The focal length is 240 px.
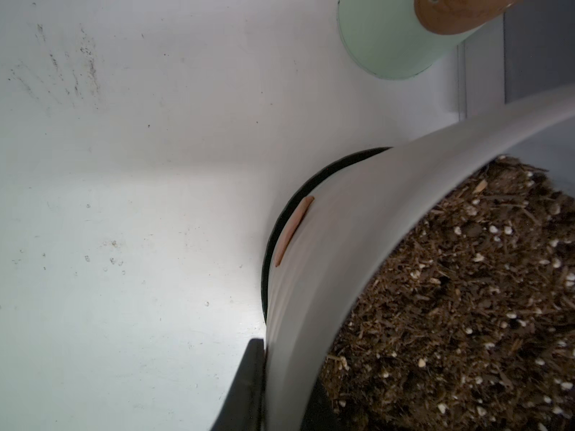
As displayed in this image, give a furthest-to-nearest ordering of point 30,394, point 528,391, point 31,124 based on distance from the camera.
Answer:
point 30,394 → point 31,124 → point 528,391

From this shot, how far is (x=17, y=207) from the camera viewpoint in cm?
20.0

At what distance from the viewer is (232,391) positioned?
6.7 centimetres

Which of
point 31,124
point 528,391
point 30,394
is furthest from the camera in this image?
point 30,394

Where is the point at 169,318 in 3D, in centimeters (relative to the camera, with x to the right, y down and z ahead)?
(-11.0, 9.0, 22.2)

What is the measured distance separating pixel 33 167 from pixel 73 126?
1.90 inches

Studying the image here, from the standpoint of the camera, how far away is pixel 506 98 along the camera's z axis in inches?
7.35

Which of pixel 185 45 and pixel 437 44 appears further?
pixel 185 45

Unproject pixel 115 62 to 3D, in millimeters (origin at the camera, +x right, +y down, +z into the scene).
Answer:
(-146, -121, 197)

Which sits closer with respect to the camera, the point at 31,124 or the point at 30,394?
the point at 31,124

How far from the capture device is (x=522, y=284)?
0.507 feet

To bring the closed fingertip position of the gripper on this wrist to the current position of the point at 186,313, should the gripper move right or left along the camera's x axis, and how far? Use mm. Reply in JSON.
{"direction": "left", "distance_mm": 91}

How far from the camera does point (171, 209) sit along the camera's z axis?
212mm

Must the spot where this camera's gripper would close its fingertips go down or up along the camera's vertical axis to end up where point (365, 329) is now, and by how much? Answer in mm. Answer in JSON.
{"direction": "down", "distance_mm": 23}

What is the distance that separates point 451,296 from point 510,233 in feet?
0.161

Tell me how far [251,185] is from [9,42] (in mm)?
226

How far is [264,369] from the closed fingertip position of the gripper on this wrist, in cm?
2.0

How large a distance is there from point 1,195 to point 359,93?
0.324 meters

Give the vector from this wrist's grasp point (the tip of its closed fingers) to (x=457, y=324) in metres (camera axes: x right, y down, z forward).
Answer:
(0.114, 0.017, 0.066)

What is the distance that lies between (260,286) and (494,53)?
26.0 centimetres

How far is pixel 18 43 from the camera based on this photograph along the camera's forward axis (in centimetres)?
18.9

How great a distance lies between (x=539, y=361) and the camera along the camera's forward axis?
0.152 m

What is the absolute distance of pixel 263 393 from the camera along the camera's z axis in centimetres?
6.8

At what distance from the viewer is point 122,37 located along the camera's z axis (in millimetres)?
196

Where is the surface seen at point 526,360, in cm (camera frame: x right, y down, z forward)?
(14.6, 8.3, 15.4)

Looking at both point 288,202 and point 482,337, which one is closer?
point 482,337

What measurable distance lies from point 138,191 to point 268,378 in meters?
0.199
